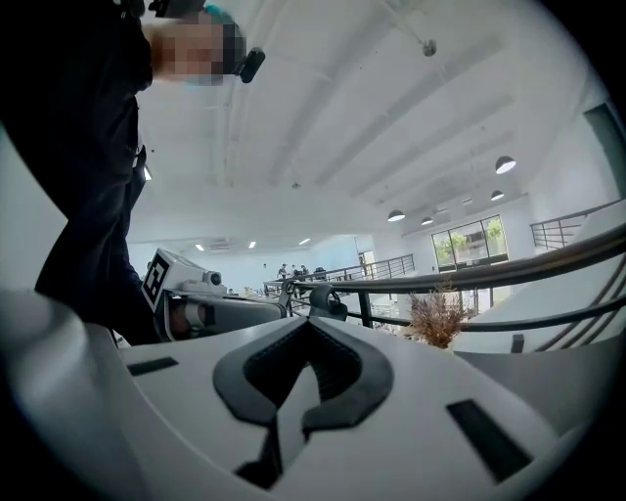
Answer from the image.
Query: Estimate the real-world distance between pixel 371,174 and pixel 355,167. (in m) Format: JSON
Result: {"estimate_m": 0.686}
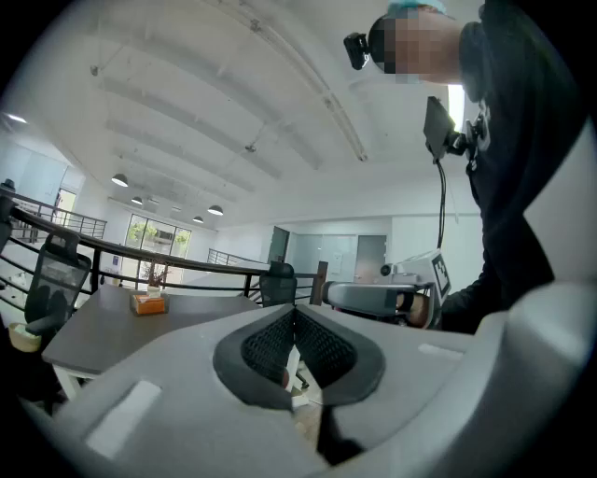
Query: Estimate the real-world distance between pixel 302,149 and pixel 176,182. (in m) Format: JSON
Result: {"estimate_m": 5.008}
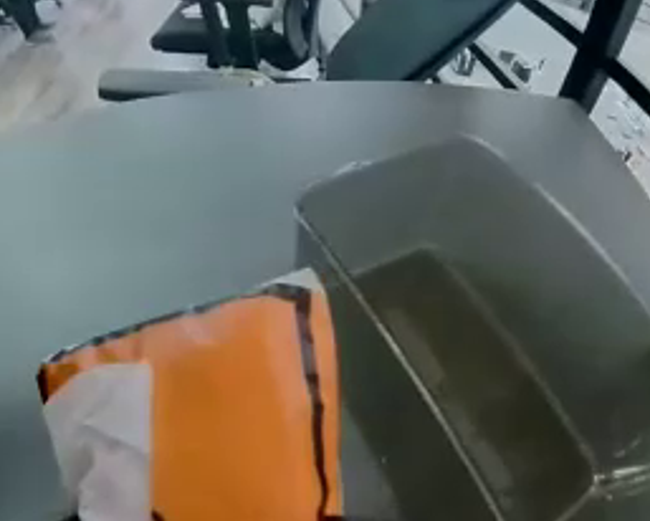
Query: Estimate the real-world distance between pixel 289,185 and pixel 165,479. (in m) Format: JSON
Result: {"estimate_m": 0.283}
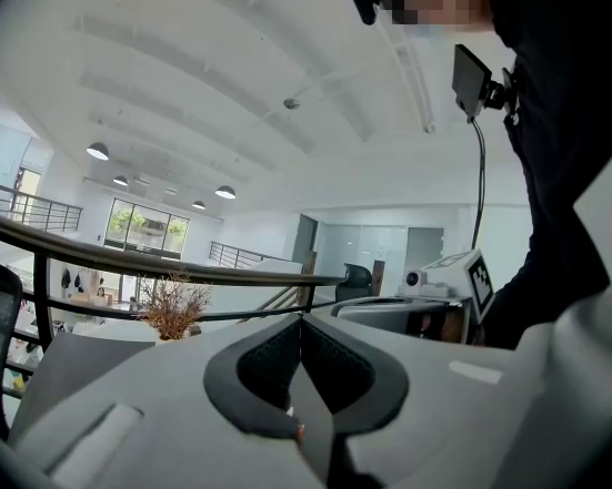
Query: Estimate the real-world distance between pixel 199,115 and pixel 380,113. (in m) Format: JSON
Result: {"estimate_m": 3.581}
